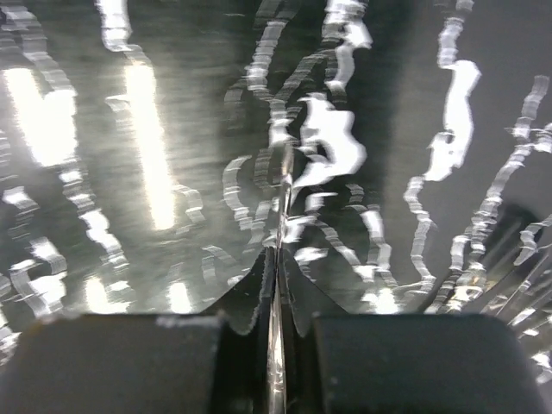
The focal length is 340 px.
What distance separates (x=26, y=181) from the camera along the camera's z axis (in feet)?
0.559

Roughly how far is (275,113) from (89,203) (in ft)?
0.355

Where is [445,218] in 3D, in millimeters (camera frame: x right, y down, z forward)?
(84, 4, 170)

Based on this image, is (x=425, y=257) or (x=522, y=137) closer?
(x=522, y=137)

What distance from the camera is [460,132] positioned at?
0.149 metres

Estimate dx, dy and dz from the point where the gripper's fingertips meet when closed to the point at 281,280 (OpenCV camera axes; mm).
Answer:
(2, 2, -46)

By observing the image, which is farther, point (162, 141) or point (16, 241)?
point (16, 241)

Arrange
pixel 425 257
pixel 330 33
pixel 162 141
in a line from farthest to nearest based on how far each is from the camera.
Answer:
1. pixel 425 257
2. pixel 162 141
3. pixel 330 33

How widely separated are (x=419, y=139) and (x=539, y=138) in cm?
5.3

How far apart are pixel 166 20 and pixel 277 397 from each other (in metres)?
0.145

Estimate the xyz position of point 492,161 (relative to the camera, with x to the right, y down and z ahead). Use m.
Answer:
(0.098, -0.023, 0.155)

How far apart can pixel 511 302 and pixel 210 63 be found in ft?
0.682

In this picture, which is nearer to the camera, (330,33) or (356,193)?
(330,33)

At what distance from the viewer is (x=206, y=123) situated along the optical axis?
0.152 meters

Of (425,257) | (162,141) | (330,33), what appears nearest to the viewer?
(330,33)

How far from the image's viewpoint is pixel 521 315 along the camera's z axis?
20.0cm

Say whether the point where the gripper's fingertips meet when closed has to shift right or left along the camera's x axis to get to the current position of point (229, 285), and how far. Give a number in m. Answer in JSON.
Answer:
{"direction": "left", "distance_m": 0.027}

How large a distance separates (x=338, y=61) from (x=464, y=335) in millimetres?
127

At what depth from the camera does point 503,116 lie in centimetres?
14.4

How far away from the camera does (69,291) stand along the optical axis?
207 mm

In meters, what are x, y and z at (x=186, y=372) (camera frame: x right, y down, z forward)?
(-0.008, 0.015, 0.031)

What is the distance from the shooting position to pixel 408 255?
0.182 metres

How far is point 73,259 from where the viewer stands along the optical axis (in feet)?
0.637

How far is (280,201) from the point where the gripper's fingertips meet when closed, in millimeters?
31

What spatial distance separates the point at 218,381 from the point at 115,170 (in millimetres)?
154

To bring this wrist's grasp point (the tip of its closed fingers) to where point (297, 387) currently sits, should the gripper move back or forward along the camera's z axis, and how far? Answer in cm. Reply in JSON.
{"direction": "back", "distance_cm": 9.2}

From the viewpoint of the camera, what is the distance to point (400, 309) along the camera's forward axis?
0.202 meters
